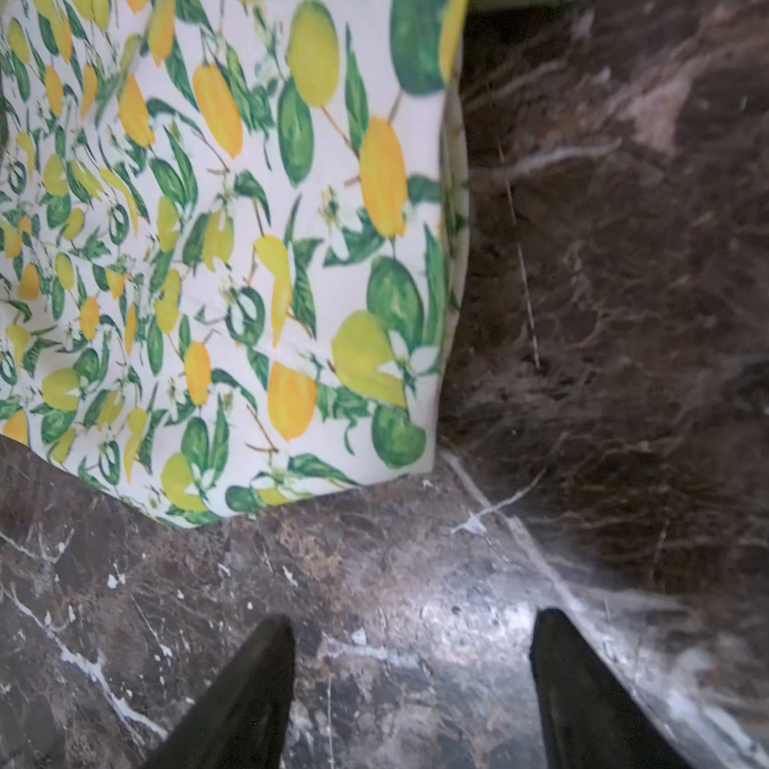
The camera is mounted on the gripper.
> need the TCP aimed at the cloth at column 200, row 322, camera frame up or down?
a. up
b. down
a. up
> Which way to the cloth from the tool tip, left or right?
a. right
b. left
b. left
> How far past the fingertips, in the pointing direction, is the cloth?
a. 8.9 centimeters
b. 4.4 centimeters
a. 8.9 centimeters
